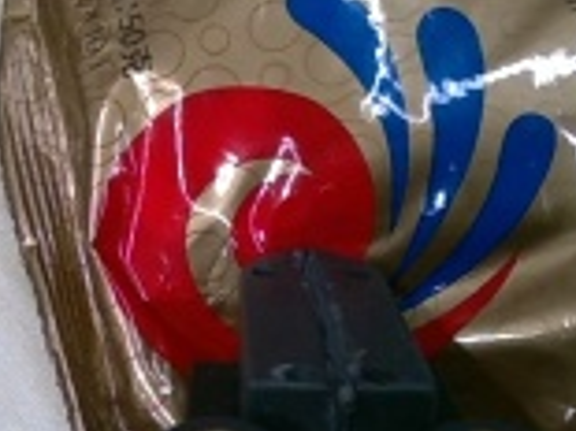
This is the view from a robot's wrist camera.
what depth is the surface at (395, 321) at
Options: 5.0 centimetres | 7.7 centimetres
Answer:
7.7 centimetres
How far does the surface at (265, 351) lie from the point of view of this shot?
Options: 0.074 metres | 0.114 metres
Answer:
0.074 metres
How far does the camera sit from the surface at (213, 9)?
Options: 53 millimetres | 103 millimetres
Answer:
103 millimetres
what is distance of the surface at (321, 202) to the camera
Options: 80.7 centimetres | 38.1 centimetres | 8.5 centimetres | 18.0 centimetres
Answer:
8.5 centimetres
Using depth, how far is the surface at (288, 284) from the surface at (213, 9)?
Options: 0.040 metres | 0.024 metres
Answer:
0.040 metres
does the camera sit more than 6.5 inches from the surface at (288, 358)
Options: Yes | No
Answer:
No
